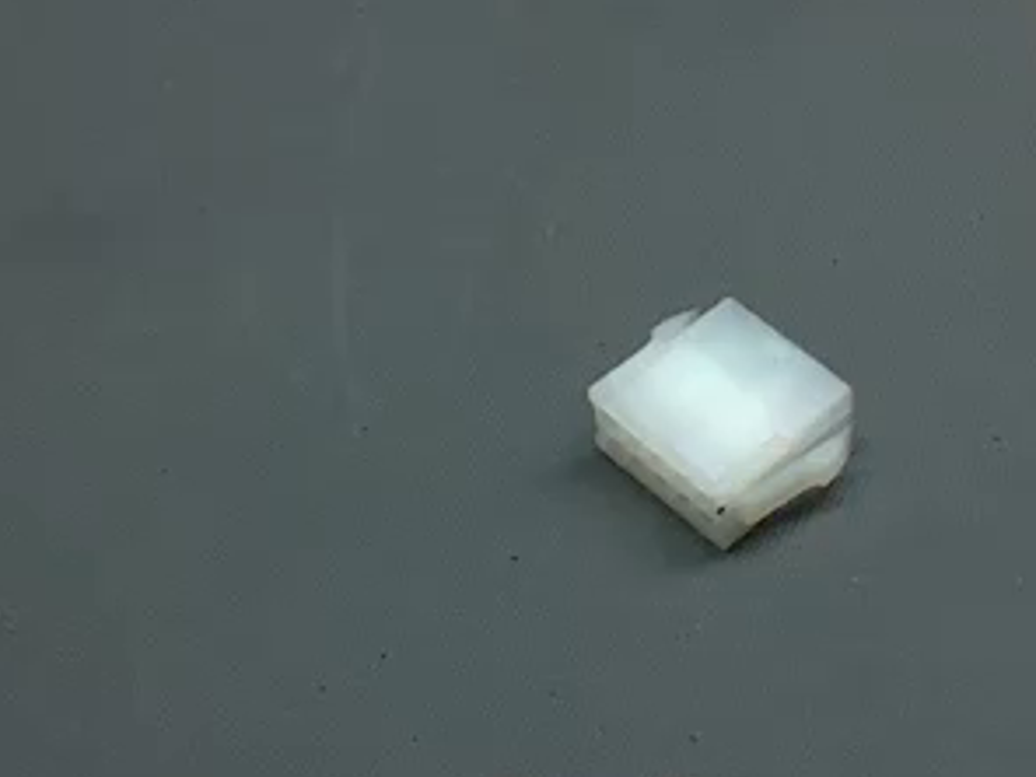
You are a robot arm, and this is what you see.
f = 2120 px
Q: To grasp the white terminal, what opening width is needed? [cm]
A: Approx. 2.8 cm.
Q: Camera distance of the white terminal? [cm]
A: Approx. 26.4 cm.
